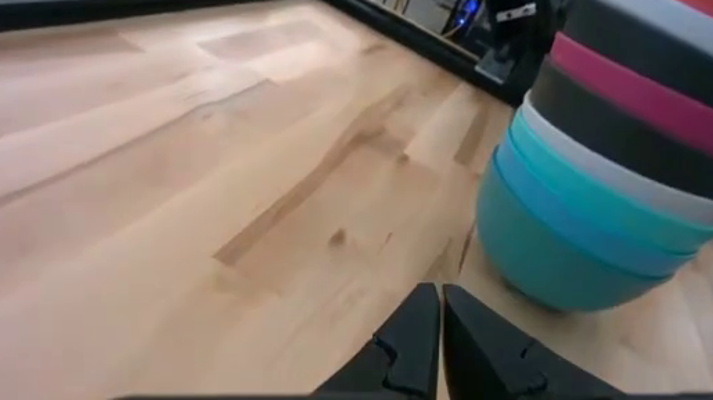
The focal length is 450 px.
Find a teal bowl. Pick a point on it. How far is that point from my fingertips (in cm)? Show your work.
Where the fingertips would meet: at (440, 302), depth ≈ 11.0 cm
Teal bowl: at (623, 215), depth ≈ 26.6 cm
Forward = object depth − fingertip depth = 26.6 − 11.0 = 15.6 cm
Right of the fingertips ≈ 12.4 cm
Down from the fingertips ≈ -2.5 cm
Total distance = √(forward² + right² + down²) = √(15.6² + 12.4² + (-2.5)²) = 20.1 cm
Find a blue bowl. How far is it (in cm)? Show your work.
Pixel: (633, 255)
Opposite edges: (494, 155), (670, 274)
Apparent size = √((670 − 494)² + (274 − 155)²) = 212 px
True size ≈ 14.3 cm
Distance = focal length × true size / apparent size = 450 × 14.3 / 212 = 30.4 cm
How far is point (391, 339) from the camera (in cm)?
7.5
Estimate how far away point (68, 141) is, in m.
0.292
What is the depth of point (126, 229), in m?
0.257
